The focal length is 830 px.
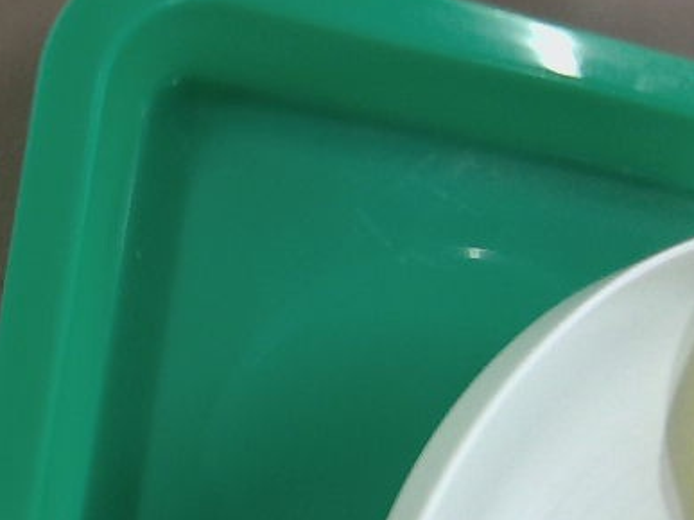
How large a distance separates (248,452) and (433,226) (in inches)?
2.98

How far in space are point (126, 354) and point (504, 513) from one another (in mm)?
95

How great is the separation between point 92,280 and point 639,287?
119 millimetres

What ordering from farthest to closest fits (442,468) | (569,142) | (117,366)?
(569,142) > (117,366) > (442,468)

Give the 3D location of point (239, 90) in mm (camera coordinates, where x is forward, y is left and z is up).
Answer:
(206, 27, 42)

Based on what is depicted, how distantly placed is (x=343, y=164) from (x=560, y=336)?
0.073 meters

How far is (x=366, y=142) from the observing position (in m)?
0.217

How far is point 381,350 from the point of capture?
0.218 m

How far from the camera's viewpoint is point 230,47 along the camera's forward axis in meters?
0.193

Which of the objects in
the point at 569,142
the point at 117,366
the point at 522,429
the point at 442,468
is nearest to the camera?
the point at 442,468

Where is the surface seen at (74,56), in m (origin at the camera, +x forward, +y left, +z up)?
(0.170, 0.056, 0.042)

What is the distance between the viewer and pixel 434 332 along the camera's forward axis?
22.3cm

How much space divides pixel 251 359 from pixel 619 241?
0.359 ft

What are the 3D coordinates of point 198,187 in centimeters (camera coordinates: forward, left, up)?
(20.4, 3.7, 1.8)

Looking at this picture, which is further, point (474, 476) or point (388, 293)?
point (388, 293)

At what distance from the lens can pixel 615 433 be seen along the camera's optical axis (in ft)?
0.643

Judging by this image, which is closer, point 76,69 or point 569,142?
point 76,69

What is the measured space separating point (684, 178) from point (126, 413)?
0.539 feet

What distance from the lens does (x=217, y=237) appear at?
0.205 meters

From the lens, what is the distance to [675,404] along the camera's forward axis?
0.664 ft

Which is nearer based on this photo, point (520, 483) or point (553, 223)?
point (520, 483)

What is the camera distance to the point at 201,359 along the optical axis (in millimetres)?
204

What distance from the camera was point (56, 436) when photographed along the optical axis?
0.174 meters
